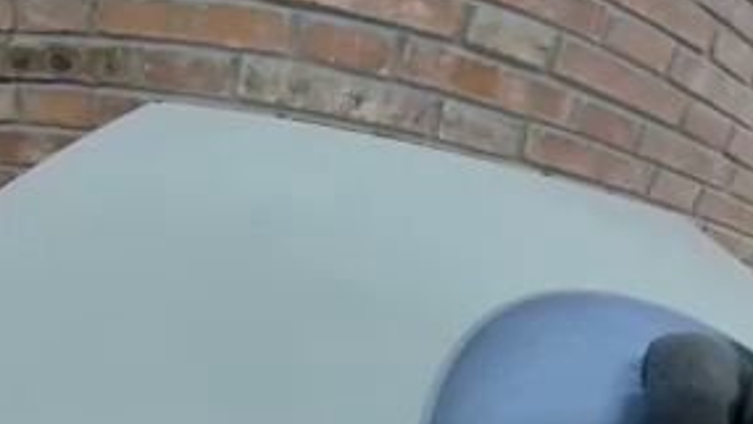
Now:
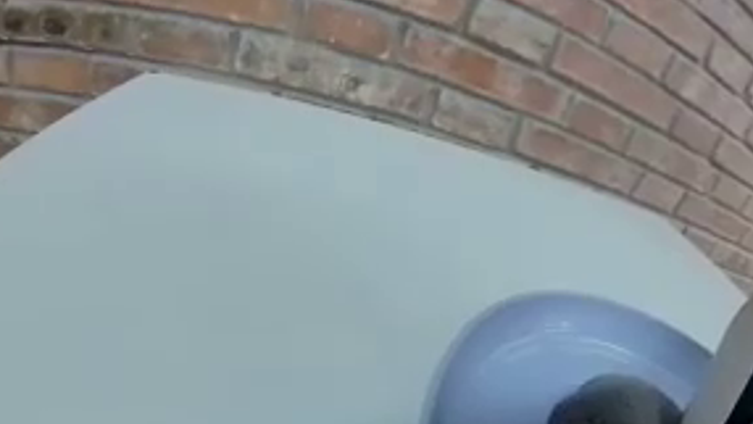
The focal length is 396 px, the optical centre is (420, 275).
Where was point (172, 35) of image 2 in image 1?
[174, 64]
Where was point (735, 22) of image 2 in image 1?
[736, 9]
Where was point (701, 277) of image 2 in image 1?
[726, 275]
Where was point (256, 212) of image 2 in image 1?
[255, 229]
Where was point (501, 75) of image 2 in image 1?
[504, 82]
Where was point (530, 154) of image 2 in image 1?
[540, 160]
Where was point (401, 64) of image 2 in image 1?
[402, 78]
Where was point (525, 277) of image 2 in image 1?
[538, 282]
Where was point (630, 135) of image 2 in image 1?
[640, 134]
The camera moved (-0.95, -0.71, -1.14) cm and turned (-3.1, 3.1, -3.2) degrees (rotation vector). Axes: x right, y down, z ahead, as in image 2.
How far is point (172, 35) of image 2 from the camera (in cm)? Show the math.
Match in image 1: (174, 64)
Lens distortion: too large to triangulate
Estimated depth ≈ 37.1 cm
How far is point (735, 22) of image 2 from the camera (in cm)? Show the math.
Match in image 1: (736, 9)
Lens distortion: too large to triangulate
Estimated depth ≈ 44.9 cm
